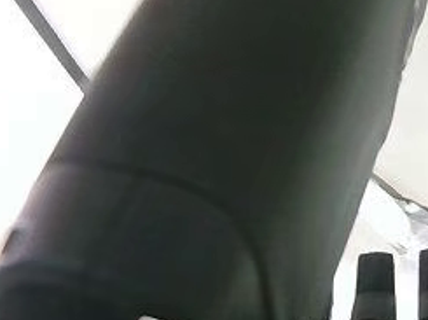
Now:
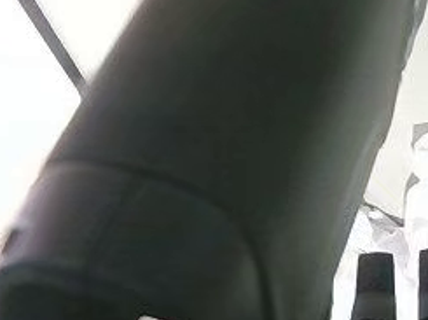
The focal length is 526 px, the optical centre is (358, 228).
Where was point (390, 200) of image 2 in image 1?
[426, 191]
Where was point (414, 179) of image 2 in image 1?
out of view
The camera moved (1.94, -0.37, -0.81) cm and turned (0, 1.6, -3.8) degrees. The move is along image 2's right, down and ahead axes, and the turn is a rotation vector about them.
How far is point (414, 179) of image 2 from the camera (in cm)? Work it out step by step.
Same point in image 1: out of view, so can't triangulate
Estimated depth ≈ 45.2 cm
